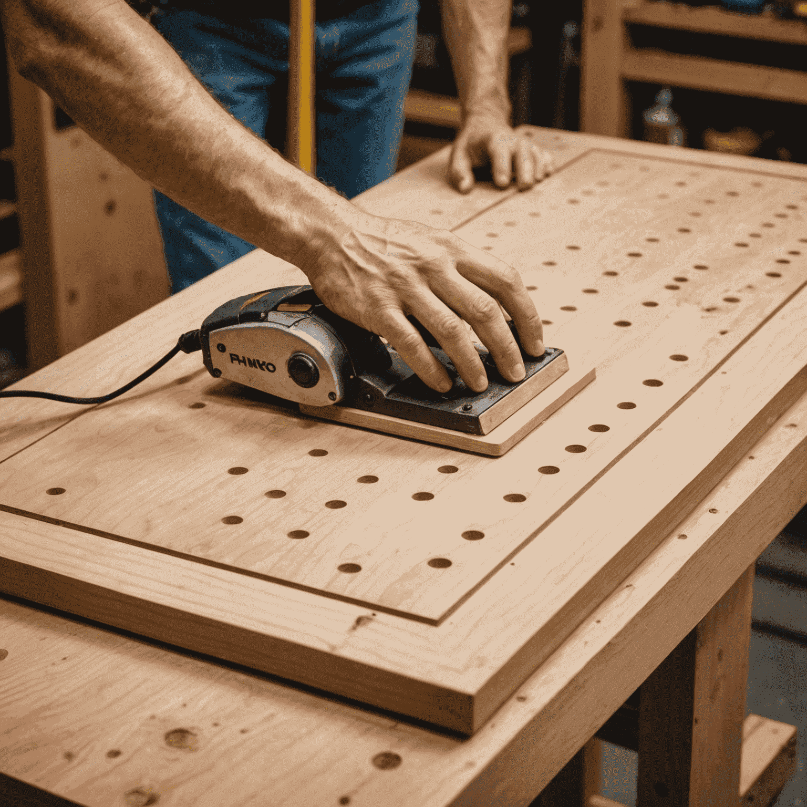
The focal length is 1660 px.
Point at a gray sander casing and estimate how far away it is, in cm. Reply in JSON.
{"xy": [343, 363], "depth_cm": 115.7}
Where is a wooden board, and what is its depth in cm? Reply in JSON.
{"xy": [460, 439], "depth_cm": 113.1}
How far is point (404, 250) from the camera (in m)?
1.16
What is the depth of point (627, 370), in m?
1.22
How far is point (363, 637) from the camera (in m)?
0.95
